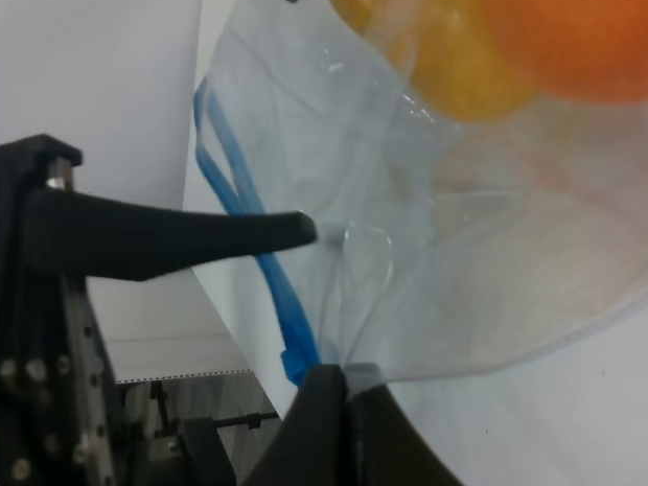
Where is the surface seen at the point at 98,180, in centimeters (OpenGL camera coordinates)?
(-27.3, 7.6, -76.6)

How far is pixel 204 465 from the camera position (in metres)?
0.48

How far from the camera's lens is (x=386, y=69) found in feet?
1.17

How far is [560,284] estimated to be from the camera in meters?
0.25

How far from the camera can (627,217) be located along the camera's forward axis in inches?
8.82

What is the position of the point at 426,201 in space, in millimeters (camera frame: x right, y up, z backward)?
(52, 21, -320)

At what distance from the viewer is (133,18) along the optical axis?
677mm

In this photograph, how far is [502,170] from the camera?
276mm

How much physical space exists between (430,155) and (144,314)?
998 millimetres

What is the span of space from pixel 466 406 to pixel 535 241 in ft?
0.26

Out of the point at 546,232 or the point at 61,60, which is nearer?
the point at 546,232

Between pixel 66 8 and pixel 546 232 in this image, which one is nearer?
pixel 546 232

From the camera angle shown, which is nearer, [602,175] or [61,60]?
[602,175]

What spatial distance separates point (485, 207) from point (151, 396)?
2916mm

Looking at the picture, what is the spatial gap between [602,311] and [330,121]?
9.13 inches

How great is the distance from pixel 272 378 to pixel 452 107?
27.8cm

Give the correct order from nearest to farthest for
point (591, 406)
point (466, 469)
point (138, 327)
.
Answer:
point (591, 406) → point (466, 469) → point (138, 327)

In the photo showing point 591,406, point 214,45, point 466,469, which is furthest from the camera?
point 214,45

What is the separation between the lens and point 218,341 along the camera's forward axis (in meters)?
1.31

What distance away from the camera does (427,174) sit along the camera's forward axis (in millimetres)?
320

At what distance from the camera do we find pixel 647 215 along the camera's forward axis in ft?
0.71

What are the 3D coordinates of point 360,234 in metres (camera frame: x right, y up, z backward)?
(0.022, 0.005, -0.376)

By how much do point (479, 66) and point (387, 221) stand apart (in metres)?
0.11
